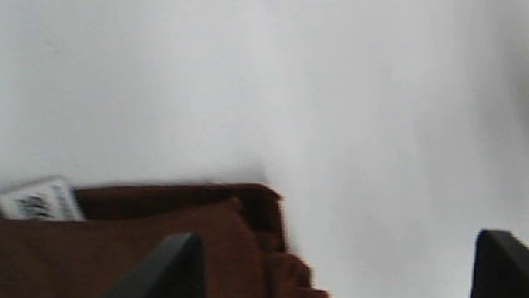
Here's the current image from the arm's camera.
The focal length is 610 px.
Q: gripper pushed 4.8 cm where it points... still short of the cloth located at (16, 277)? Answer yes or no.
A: Yes
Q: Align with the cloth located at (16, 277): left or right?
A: left
